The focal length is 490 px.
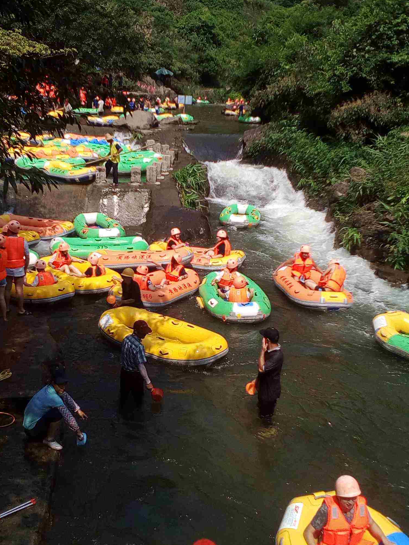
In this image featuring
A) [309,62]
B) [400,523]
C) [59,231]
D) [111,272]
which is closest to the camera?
[400,523]

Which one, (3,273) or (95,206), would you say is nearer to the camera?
(3,273)

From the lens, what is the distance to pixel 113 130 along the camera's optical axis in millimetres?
21660

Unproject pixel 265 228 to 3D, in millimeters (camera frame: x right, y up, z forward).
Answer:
(1796, 1313, 14640)

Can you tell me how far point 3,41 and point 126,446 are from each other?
32.0 feet

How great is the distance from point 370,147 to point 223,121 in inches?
592

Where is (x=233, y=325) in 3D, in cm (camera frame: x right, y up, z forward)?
(52, -95, 903)

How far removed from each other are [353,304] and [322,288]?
31.9 inches

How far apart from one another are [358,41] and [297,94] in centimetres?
378

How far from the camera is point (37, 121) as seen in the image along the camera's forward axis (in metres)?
4.05

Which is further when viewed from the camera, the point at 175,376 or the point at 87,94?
the point at 175,376

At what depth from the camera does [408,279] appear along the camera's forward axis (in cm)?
1102

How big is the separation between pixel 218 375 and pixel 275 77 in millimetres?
17144

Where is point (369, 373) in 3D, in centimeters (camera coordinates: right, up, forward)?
(257, -158, 787)

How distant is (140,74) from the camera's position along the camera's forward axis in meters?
30.0

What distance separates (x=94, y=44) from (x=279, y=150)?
13389 mm

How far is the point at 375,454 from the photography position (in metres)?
6.09

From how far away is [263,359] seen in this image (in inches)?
231

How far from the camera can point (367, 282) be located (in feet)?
37.3

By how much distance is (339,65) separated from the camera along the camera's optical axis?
53.6 feet

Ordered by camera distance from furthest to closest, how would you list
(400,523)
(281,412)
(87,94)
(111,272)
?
(111,272) → (281,412) → (400,523) → (87,94)

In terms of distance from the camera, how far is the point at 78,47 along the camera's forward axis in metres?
25.0

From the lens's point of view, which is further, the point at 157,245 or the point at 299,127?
the point at 299,127
